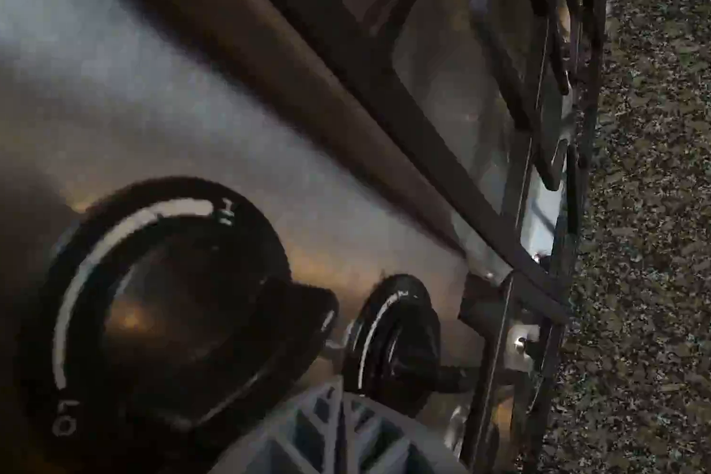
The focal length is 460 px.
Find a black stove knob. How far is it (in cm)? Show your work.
Location: (172, 326)
Opposite edges: (38, 442), (271, 227)
Size in pixels = √((271 - 38)² + (442 - 227)²) = 317 px
Real size ≈ 6.5 cm
Depth = focal length · real size / size in pixels = 460 · 6.5 / 317 = 9.4 cm
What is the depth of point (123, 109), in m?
0.083
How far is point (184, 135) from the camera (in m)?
0.094
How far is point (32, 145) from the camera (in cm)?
7.0
